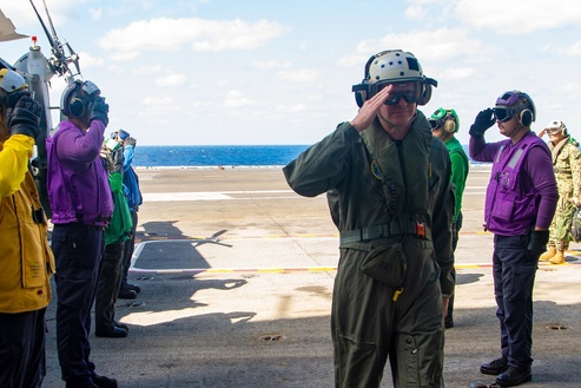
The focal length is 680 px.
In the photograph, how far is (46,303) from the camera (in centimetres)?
323

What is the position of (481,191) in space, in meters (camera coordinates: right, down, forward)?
(6.79, -0.06, 24.51)

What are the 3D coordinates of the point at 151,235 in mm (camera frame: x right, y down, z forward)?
(-2790, 832, 13517)

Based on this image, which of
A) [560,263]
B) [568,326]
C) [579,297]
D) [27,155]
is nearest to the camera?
[27,155]

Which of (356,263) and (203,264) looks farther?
(203,264)

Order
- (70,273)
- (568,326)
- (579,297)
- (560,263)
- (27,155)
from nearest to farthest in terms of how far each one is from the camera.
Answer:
(27,155) < (70,273) < (568,326) < (579,297) < (560,263)

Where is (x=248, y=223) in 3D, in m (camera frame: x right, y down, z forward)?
(-0.97, 0.68, 15.34)

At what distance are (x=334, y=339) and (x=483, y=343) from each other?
3.38 meters

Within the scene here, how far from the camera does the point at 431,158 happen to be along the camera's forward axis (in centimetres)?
331

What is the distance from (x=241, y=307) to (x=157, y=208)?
11.8 metres

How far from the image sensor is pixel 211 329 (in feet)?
21.9

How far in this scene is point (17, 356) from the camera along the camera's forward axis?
309cm

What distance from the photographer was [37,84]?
35.4 feet

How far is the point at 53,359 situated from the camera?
5825 mm

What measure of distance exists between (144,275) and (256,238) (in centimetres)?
379

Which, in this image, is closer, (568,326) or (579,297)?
(568,326)

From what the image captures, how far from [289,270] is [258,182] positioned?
2152cm

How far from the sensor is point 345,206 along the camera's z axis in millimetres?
3231

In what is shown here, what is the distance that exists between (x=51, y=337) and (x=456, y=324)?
3.98 m

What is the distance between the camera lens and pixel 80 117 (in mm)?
4826

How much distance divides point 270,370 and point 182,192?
19358mm

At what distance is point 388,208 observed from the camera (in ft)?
10.2

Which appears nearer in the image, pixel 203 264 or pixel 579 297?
pixel 579 297
